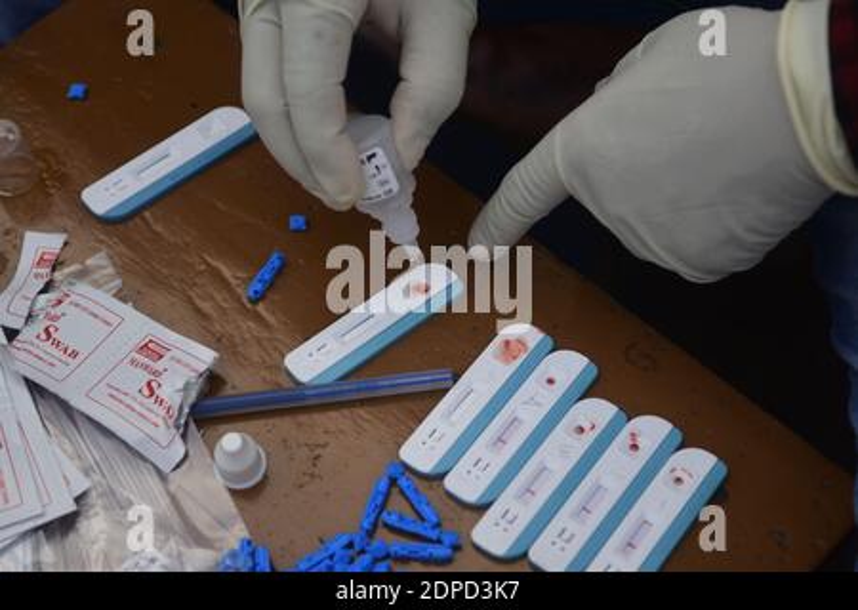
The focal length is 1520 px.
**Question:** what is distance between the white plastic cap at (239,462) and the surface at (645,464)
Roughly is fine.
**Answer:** 15 cm

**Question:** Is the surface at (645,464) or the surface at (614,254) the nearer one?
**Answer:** the surface at (645,464)

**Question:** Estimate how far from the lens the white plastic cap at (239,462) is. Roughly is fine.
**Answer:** 54 cm

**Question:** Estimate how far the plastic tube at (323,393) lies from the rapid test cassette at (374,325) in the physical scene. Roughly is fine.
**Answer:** 4 cm

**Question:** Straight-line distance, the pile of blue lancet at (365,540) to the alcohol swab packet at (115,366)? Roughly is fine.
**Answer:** 12 cm

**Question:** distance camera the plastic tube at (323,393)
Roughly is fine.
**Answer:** 56 cm

